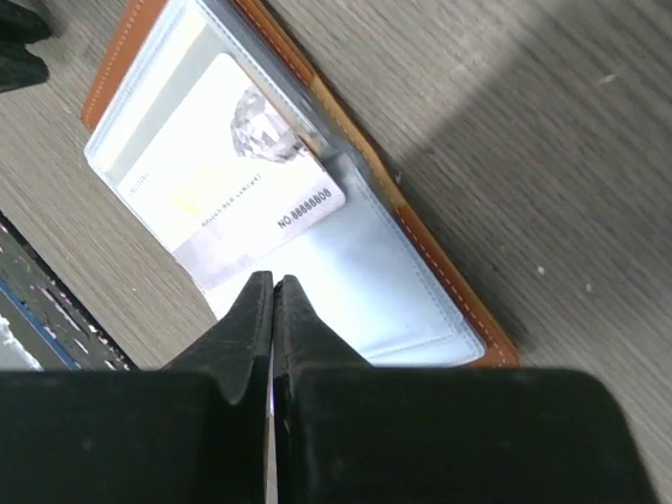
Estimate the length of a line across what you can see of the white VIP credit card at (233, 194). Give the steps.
True span ≈ 5.4 cm
Opposite edges: (168, 117), (277, 246)
Span in the image = √((277 - 168)² + (246 - 117)²) = 169 px
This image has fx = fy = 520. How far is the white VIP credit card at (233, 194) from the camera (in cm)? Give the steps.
Distance = focal length × true span / span in the image = 520 × 5.4 / 169 = 16.6 cm
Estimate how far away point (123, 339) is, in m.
0.293
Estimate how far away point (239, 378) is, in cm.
7.5
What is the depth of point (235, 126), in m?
0.153
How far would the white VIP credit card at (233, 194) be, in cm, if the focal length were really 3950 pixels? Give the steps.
Distance = focal length × true span / span in the image = 3950 × 5.4 / 169 = 126.2 cm
